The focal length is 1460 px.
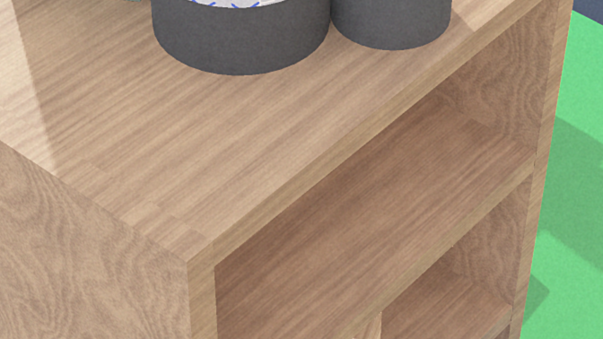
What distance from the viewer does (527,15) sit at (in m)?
0.799

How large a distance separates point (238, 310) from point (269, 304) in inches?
0.67

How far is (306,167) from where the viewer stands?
0.644 m

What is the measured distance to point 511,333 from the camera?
0.964 meters

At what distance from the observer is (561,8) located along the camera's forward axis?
0.785 metres

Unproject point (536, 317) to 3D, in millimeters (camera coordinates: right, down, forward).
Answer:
(183, 115, 1140)

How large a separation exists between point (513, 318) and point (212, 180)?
0.376m

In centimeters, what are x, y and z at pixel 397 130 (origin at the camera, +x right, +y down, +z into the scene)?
(5.7, -2.3, 86.6)

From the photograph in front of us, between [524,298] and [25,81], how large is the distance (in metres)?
0.403

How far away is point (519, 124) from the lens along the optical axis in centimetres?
84.9

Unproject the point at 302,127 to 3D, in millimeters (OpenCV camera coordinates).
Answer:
(1, -19, 663)

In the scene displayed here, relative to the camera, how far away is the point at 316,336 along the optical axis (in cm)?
74.8

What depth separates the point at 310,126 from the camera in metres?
0.664

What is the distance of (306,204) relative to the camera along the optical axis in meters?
0.819

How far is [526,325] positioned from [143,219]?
578 millimetres

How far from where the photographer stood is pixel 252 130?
0.661 m
